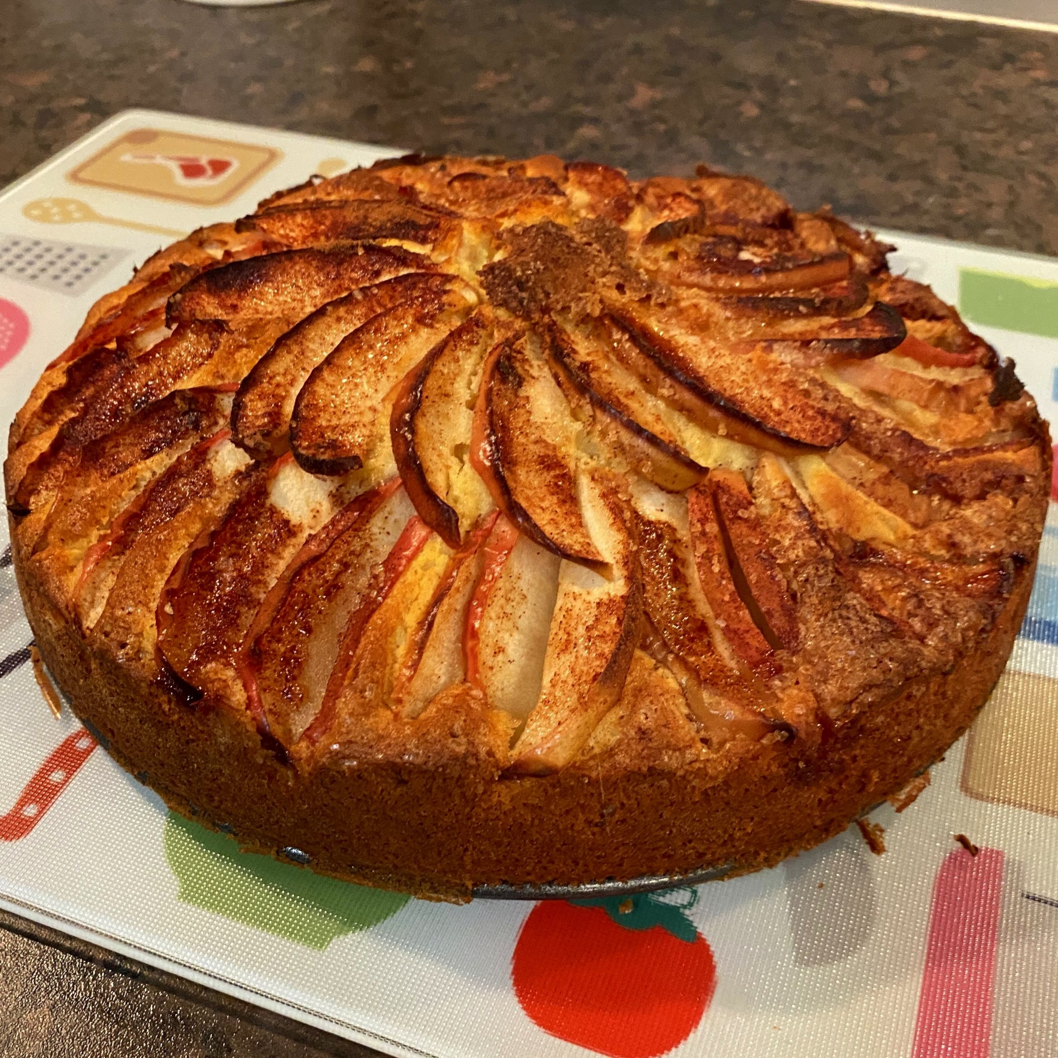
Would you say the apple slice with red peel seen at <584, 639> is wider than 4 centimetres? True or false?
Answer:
False
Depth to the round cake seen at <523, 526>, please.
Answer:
33.1 centimetres or so.
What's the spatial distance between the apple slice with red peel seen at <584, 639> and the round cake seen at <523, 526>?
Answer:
Roughly 2.9 centimetres.
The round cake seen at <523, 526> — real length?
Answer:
23.1 centimetres.
